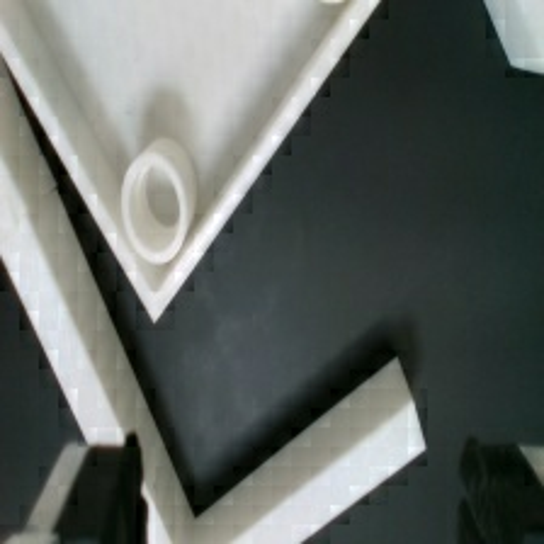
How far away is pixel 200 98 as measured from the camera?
0.21 metres

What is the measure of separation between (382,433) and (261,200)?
103 millimetres

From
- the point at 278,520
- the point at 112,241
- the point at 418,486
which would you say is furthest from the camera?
the point at 418,486

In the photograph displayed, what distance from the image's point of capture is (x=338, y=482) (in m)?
0.23

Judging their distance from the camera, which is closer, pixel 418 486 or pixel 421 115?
pixel 421 115

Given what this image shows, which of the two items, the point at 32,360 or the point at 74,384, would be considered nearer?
the point at 74,384

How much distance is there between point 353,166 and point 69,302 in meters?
0.16

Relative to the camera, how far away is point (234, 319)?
0.24m

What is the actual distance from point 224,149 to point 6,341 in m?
0.15

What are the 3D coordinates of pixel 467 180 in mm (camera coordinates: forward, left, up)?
(223, -111, 28)

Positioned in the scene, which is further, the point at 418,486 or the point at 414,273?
the point at 418,486

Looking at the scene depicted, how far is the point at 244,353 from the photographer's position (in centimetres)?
24.4

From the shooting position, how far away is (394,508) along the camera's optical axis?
268 mm

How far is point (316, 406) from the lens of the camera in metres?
0.25

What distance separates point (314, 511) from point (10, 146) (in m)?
0.20

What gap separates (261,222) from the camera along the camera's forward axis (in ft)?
0.74

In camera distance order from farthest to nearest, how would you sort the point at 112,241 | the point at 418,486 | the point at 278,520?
the point at 418,486 > the point at 278,520 > the point at 112,241

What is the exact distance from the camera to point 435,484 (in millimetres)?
265

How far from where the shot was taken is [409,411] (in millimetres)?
218

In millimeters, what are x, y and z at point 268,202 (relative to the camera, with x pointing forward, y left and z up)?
(224, 4, 21)

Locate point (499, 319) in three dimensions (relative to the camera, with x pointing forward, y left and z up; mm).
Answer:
(241, -140, -18)

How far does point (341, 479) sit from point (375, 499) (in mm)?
56
